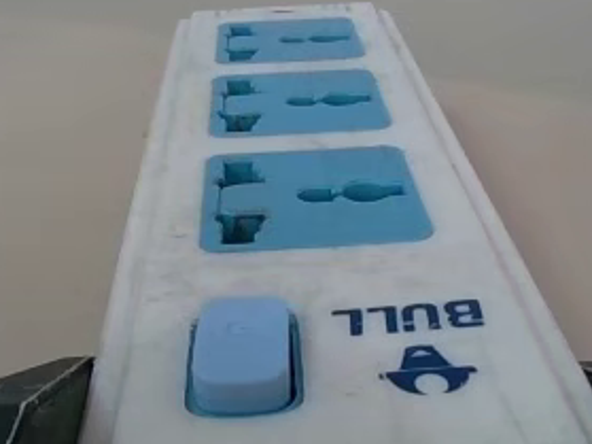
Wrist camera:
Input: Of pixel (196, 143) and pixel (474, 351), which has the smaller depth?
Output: Pixel (474, 351).
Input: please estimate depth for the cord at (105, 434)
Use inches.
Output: No cord in this image.
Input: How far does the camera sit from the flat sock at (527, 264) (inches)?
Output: No flat sock in view.
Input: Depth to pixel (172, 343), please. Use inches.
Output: About 3.7 inches.
